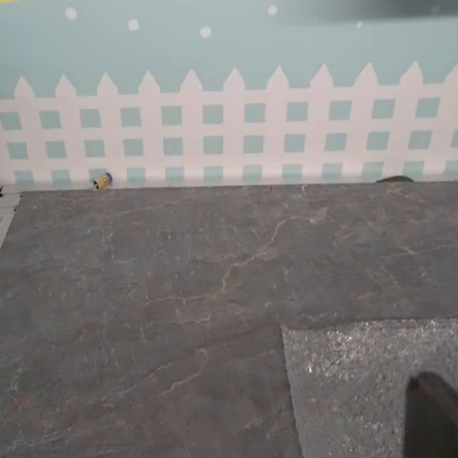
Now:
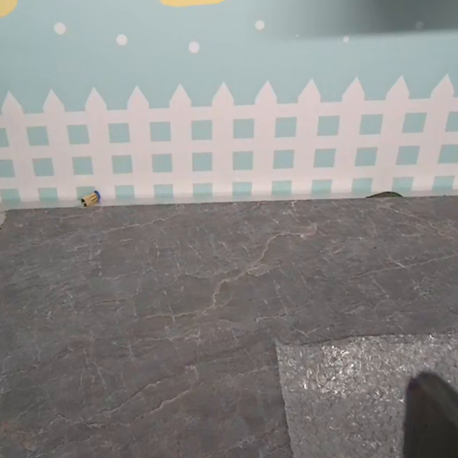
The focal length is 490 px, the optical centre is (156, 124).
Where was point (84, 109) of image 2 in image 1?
[96, 93]
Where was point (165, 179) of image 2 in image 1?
[176, 162]
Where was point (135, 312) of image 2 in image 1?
[146, 295]
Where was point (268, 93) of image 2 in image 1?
[280, 77]
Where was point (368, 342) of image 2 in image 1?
[371, 327]
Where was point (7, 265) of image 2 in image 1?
[22, 247]
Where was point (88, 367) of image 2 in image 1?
[102, 349]
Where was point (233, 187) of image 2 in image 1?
[243, 170]
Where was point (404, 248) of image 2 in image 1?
[413, 234]
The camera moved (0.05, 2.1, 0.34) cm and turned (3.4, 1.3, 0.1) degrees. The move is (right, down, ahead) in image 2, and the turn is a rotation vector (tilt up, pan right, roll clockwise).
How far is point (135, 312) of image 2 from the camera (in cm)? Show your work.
Same point in image 1: (146, 295)
Lens distortion: small, but non-square pixels can throw off triangulation
Depth by eye ~ 55.2 cm
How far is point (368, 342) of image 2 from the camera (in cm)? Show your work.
Same point in image 1: (371, 327)
Lens distortion: small, but non-square pixels can throw off triangulation
Depth by eye ~ 50.3 cm
